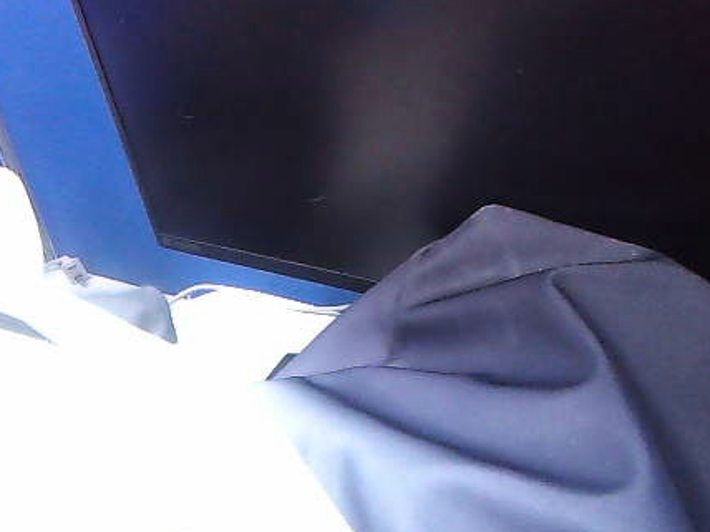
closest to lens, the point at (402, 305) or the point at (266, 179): the point at (402, 305)
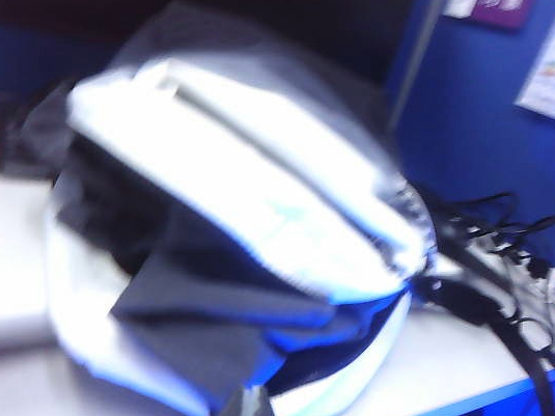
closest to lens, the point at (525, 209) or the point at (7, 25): the point at (7, 25)
